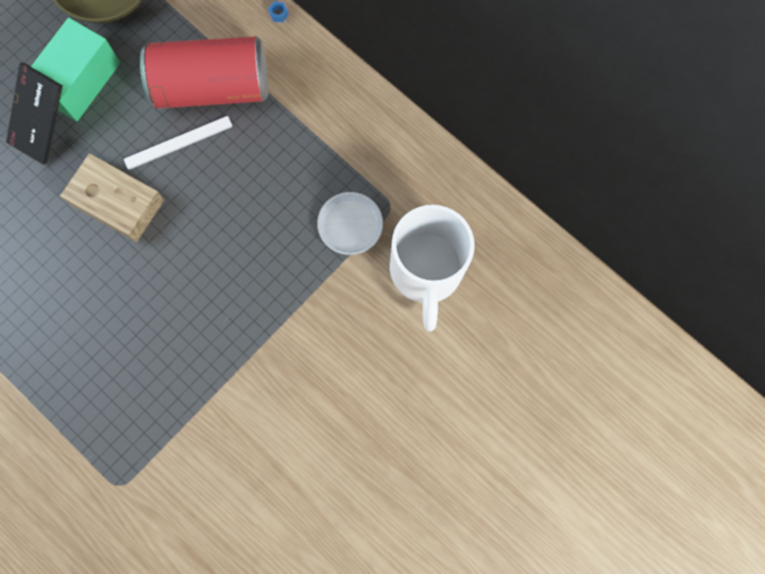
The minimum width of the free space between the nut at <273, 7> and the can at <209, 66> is 4.6 centimetres.
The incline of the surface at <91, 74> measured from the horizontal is 90 deg.
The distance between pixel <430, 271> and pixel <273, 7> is 34.4 centimetres.
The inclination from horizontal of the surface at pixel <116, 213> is 0 deg.
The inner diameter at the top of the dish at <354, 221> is 6.4 centimetres.
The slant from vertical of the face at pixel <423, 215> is 0 deg.
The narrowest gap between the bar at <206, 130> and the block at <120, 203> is 1.0 centimetres.
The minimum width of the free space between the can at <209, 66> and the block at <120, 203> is 7.6 centimetres.
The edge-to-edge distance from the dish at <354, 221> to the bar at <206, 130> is 13.7 centimetres.
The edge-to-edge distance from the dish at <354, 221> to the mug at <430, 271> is 1.9 centimetres.
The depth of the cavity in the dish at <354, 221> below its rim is 0.9 centimetres.
